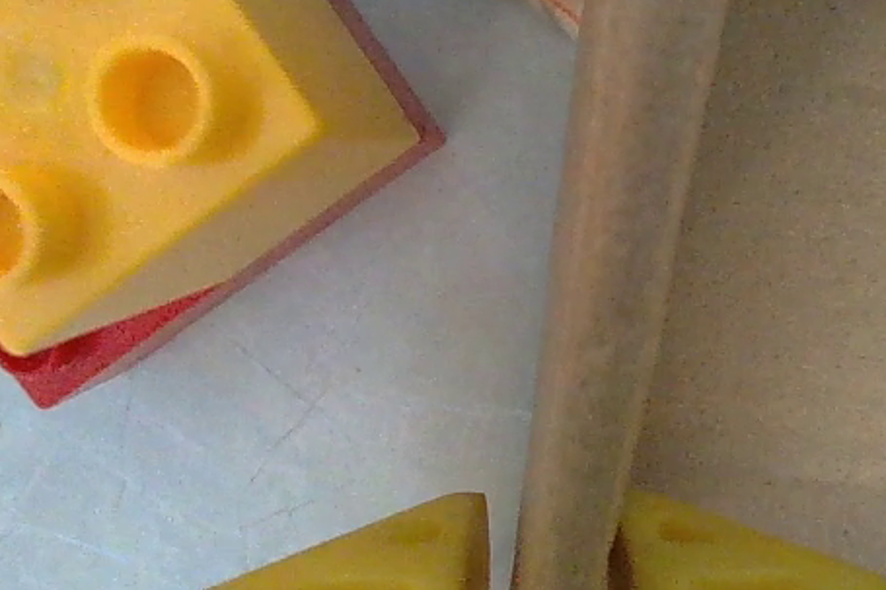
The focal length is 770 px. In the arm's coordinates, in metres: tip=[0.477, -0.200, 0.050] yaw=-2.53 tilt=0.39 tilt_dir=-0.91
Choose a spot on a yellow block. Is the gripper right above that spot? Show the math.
Yellow block: pixel (106, 69)
Going straight down, the gripper lands at: (548, 535)
Error right in the picture ≈ -0.031 m
Error up in the picture ≈ 0.050 m
Picture right, in the arm's axes = (cos(yaw), sin(yaw)) = (cos(-2.53), sin(-2.53)) = (-0.819, -0.574)
Picture up, in the arm's axes = (-sin(yaw), cos(yaw)) = (0.574, -0.819)
Move = error right × picture right + error up × picture up = -0.031 × (-0.819, -0.574) + 0.050 × (0.574, -0.819) = (0.054, -0.023) m
Target = tip + move = (0.477, -0.200) + (0.054, -0.023) = (0.531, -0.223) m
Length of the move = √(0.054² + (-0.023)²) = 0.059 m
Lined up (within 0.02 m)? 0.059 ≥ 0.02, so no
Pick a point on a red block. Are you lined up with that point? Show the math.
Red block: pixel (106, 353)
Going straight down, the gripper lands at: (548, 535)
Error right in the picture ≈ -0.059 m
Error up in the picture ≈ 0.020 m
Picture right, in the arm's axes = (cos(yaw), sin(yaw)) = (cos(-2.53), sin(-2.53)) = (-0.819, -0.574)
Picture up, in the arm's axes = (-sin(yaw), cos(yaw)) = (0.574, -0.819)
Move = error right × picture right + error up × picture up = -0.059 × (-0.819, -0.574) + 0.020 × (0.574, -0.819) = (0.060, 0.017) m
Target = tip + move = (0.477, -0.200) + (0.060, 0.017) = (0.537, -0.183) m
Length of the move = √(0.060² + 0.017²) = 0.062 m
Lined up (within 0.02 m)? 0.062 ≥ 0.02, so no
